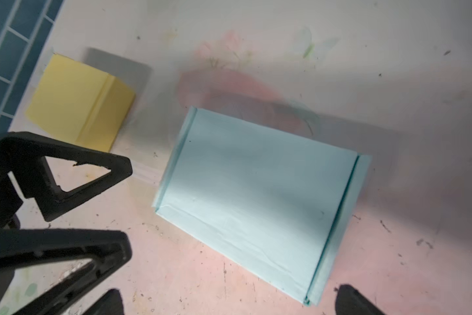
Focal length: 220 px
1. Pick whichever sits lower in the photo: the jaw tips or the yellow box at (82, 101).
In the photo, the jaw tips appear lower than the yellow box at (82, 101).
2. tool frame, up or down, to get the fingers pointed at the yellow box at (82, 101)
The gripper should go up.
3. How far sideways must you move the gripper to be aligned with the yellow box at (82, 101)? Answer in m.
Close to 0.185 m to the left.
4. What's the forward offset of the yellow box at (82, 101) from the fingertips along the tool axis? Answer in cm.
Around 23.8 cm forward.
